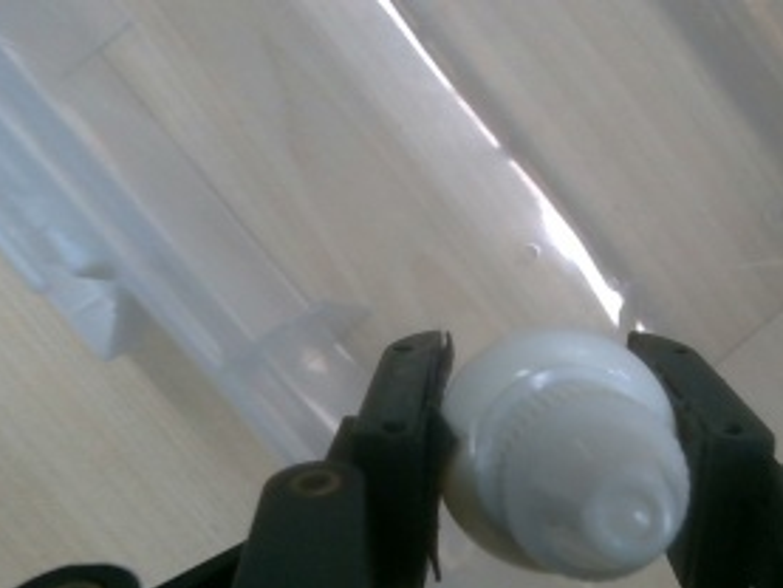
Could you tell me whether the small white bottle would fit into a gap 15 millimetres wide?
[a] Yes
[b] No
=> [b] No
